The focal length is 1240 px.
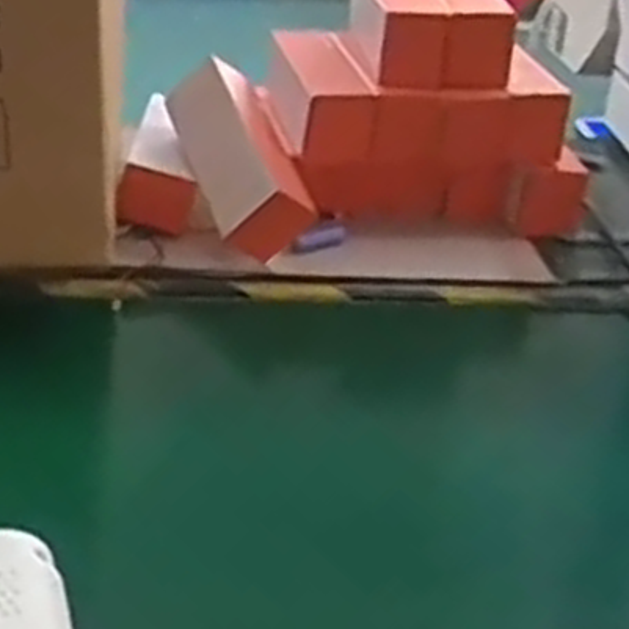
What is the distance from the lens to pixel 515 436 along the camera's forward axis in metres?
1.107

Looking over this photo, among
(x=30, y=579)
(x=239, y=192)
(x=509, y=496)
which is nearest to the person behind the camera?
(x=30, y=579)

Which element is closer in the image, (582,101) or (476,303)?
(476,303)

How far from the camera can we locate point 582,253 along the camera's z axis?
1122 millimetres

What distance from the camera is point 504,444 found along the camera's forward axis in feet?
3.642

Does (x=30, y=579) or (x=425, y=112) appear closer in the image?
(x=30, y=579)

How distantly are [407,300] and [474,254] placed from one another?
9.1 centimetres

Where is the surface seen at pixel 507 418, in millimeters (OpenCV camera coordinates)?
(163, 87, 1101)

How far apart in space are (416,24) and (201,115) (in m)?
0.201

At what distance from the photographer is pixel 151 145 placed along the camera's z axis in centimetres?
110.2

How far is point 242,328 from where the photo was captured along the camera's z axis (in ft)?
3.466

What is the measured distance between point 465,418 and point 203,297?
0.253 meters

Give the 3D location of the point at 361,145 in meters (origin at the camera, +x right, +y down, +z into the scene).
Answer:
(0.040, -0.145, 1.071)

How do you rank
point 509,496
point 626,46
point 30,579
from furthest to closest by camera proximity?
point 626,46, point 509,496, point 30,579

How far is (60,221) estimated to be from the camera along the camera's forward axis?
89.6 centimetres

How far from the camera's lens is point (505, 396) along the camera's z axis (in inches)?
43.20

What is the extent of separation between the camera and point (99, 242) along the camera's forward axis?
91.4 centimetres

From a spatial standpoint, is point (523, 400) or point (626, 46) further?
point (626, 46)

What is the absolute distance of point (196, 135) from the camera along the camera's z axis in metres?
1.061

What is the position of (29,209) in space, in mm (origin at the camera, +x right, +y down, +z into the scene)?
(-206, -76, 882)

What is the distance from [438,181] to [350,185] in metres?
0.086

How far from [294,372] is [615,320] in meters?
0.268

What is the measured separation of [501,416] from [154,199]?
350mm
